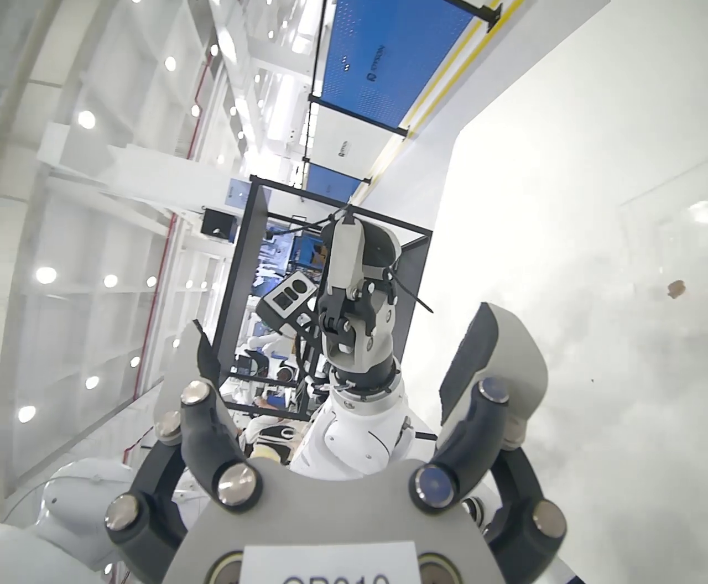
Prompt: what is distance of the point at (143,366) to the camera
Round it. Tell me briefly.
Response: The point at (143,366) lies at roughly 4.2 meters from the camera.

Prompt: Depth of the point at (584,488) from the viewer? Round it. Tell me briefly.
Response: The point at (584,488) lies at roughly 0.2 meters from the camera.

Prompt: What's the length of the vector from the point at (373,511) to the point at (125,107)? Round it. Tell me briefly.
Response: Straight-line distance, the point at (373,511) to the point at (125,107): 4.0 meters.

